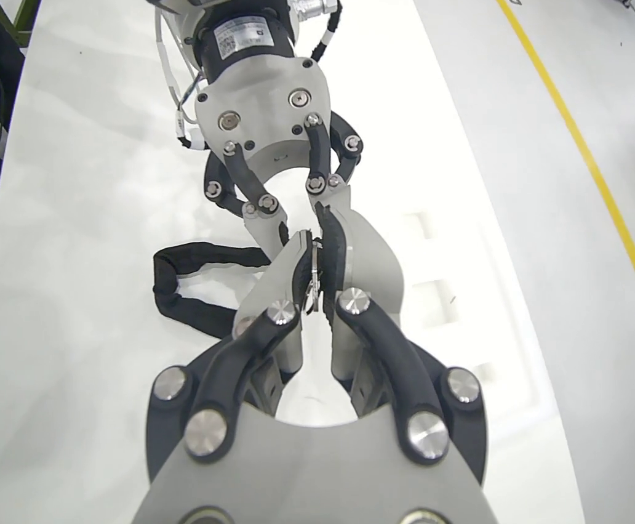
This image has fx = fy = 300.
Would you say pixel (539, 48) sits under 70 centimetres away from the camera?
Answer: No.
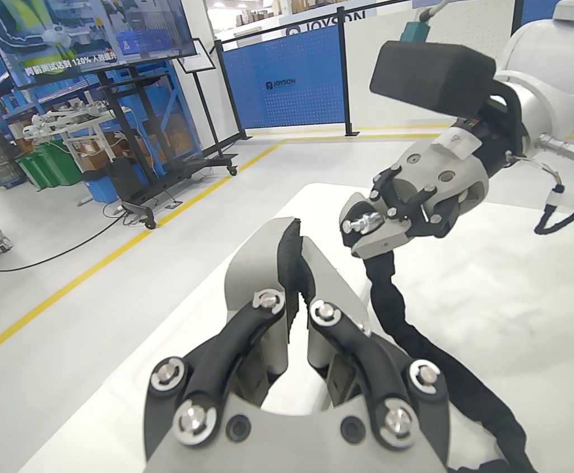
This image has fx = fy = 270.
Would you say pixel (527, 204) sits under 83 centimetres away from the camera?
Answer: No.
